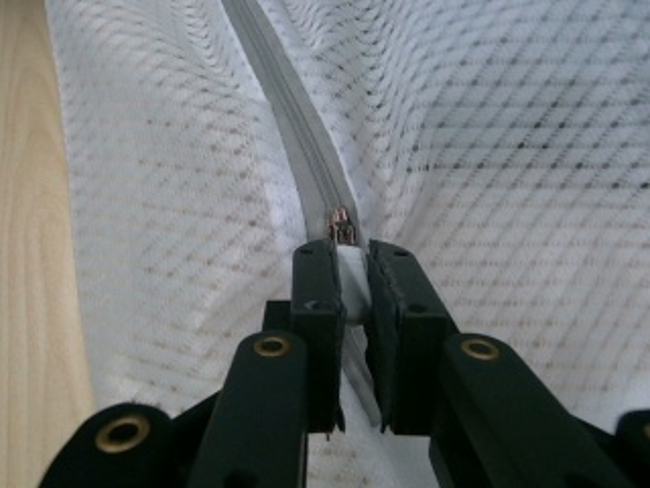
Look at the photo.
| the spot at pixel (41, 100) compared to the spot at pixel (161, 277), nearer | spot at pixel (161, 277) |
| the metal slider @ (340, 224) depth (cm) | 12.5 |
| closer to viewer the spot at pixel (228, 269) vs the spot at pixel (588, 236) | spot at pixel (228, 269) |
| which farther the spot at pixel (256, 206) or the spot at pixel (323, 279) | spot at pixel (256, 206) |
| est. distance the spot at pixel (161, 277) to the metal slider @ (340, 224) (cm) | 5.5 |
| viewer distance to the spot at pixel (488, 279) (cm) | 13.7 |
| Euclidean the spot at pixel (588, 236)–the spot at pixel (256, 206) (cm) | 10.8 |
